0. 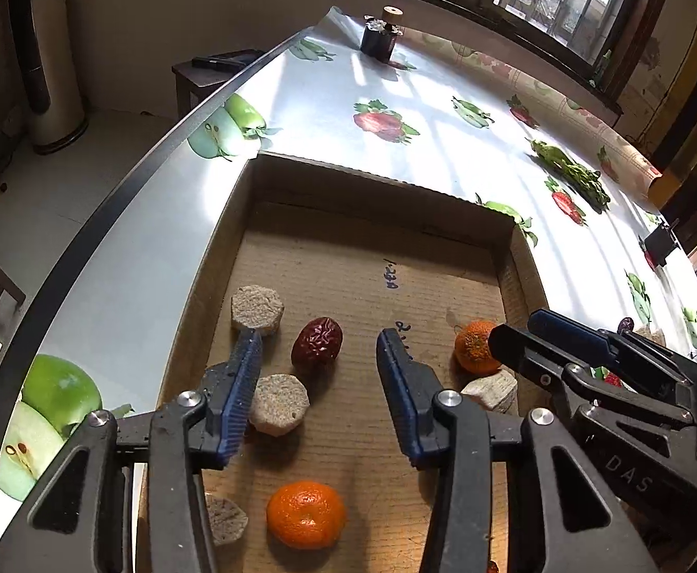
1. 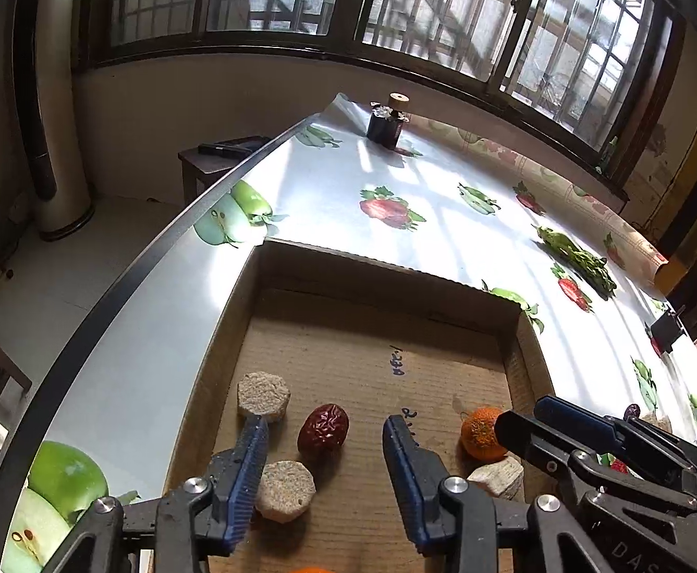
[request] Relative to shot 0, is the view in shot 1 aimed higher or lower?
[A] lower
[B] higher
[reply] B
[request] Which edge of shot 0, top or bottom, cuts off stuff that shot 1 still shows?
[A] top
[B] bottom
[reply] A
